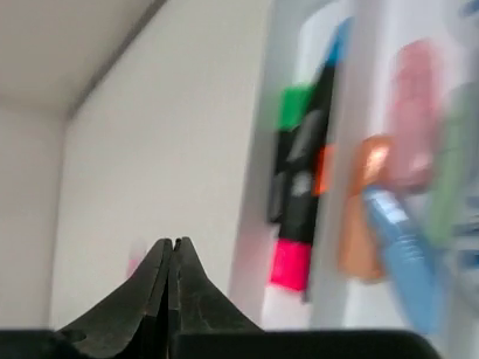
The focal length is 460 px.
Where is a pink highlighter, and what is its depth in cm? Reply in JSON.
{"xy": [414, 115], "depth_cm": 25.8}
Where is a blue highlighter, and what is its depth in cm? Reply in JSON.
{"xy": [408, 257], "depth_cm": 23.8}
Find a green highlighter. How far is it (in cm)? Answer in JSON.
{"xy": [450, 164], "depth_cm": 23.4}
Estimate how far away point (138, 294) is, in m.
0.096
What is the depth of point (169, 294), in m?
0.096
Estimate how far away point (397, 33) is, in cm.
28.2
